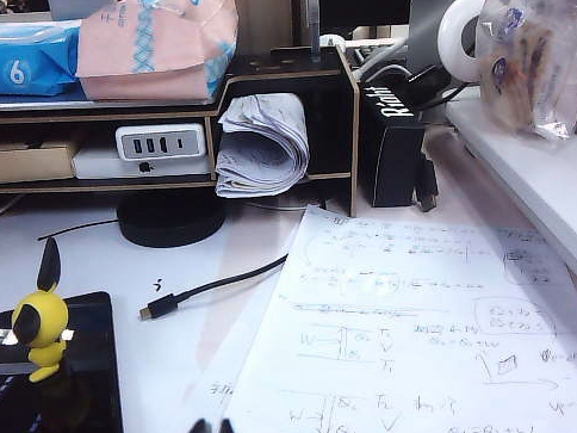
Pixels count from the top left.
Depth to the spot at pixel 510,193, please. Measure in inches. ~18.2 inches
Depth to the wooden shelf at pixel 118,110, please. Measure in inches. ~18.0 inches
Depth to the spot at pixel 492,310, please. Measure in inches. ~14.8 inches
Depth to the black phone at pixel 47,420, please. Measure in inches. ~11.3 inches
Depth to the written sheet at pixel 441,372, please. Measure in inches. ~12.8 inches
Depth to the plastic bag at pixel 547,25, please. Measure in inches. ~18.2 inches
